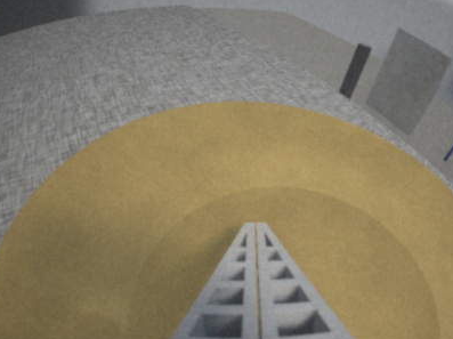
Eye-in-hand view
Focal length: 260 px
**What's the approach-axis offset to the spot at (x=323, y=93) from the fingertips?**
Approx. 16.9 centimeters.

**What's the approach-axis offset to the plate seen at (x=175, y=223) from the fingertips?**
Approx. 1.0 centimeters.

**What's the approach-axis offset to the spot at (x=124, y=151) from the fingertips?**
Approx. 2.1 centimeters.

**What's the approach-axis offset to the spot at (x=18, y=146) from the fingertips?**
Approx. 3.0 centimeters.

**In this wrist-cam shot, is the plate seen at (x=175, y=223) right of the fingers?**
No.

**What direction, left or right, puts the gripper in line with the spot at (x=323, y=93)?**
Right.

